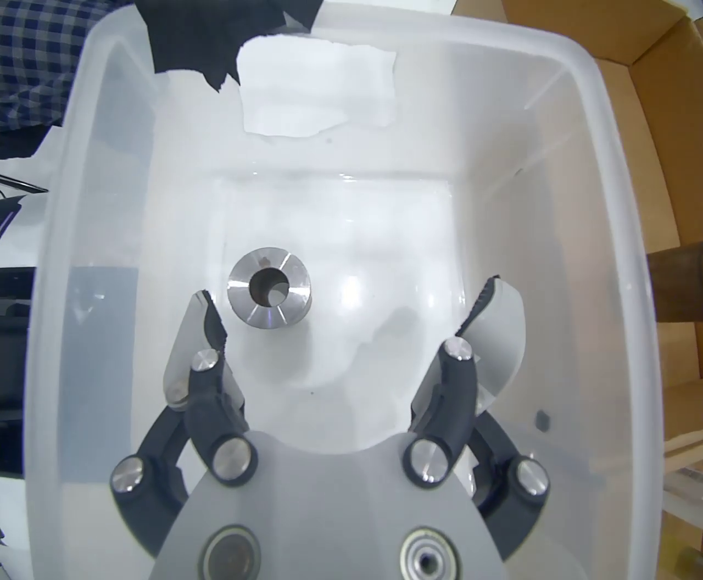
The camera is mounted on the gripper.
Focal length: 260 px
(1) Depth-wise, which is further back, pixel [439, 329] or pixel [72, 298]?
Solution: Pixel [439, 329] is the farther one.
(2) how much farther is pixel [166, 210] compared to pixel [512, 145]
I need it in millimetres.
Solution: 37 mm.
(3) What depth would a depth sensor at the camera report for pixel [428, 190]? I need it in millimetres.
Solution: It's roughly 187 mm from the lens.
